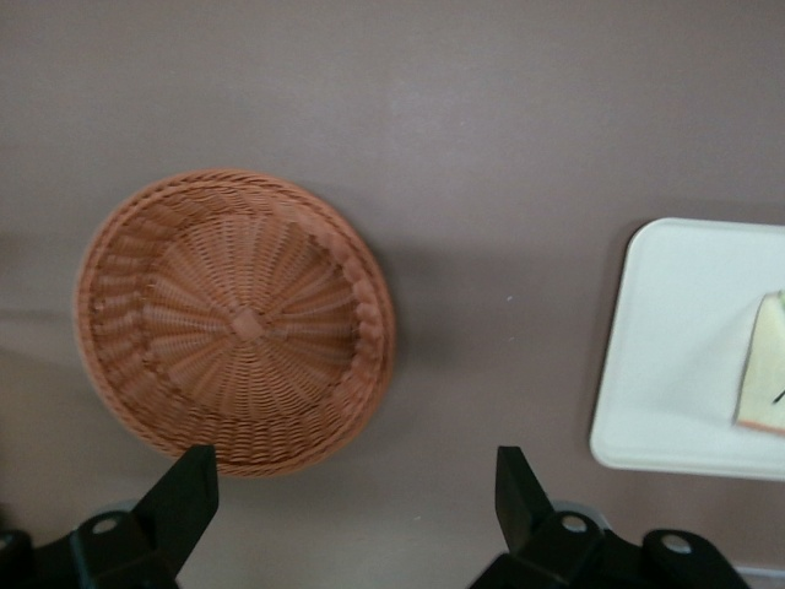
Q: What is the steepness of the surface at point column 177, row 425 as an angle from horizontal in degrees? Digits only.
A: 65
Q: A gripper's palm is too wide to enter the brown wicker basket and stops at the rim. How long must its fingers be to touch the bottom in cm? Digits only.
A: 4.8
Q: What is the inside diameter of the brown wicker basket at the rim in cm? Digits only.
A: 27.4
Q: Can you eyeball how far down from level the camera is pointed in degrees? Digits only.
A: 76
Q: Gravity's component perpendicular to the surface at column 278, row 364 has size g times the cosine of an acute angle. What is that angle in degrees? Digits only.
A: 6
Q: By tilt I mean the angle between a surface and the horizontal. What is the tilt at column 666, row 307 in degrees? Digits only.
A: 0
